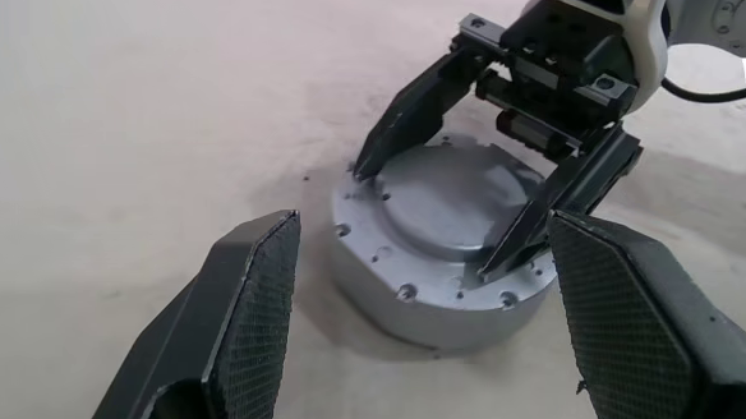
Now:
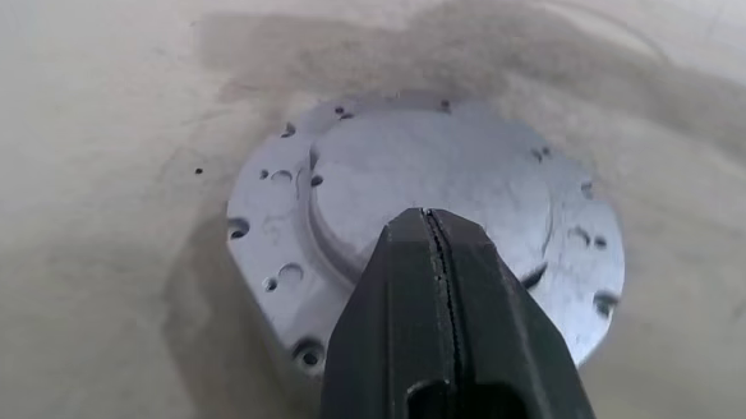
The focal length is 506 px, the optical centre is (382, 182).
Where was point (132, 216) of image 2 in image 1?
[266, 205]
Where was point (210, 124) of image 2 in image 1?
[309, 148]
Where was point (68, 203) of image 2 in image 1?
[225, 196]
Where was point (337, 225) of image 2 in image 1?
[405, 208]
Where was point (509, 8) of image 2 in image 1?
hidden
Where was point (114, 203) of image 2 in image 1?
[254, 197]
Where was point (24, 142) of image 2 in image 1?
[191, 157]
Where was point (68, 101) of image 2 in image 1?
[214, 131]
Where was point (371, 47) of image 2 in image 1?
hidden
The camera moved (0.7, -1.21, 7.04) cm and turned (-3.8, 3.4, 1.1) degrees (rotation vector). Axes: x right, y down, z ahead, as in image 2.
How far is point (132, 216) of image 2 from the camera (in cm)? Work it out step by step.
Match in image 1: (266, 205)
Lens distortion: small
With the camera's turn undone = (266, 205) rotated by (3.8, -3.4, -1.1) degrees = (234, 174)
Parallax in x = 234 - 132 = 102 px
Pixels from centre = 234 - 382 = -148 px
Depth = (focal length × move right - pixels from centre × move ahead) / parallax = (506 × 0.7 - (-148) × 7.04) / 102 = (354.2 - (-1041.92)) / 102 = 1396.12 / 102 = 13.7 cm
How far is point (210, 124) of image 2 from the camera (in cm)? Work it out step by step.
Match in image 1: (309, 148)
Lens distortion: small
With the camera's turn undone = (309, 148) rotated by (3.8, -3.4, -1.1) degrees = (276, 115)
Parallax in x = 276 - 210 = 66 px
Pixels from centre = 276 - 382 = -106 px
Depth = (focal length × move right - pixels from centre × move ahead) / parallax = (506 × 0.7 - (-106) × 7.04) / 66 = (354.2 - (-746.24)) / 66 = 1100.44 / 66 = 16.7 cm
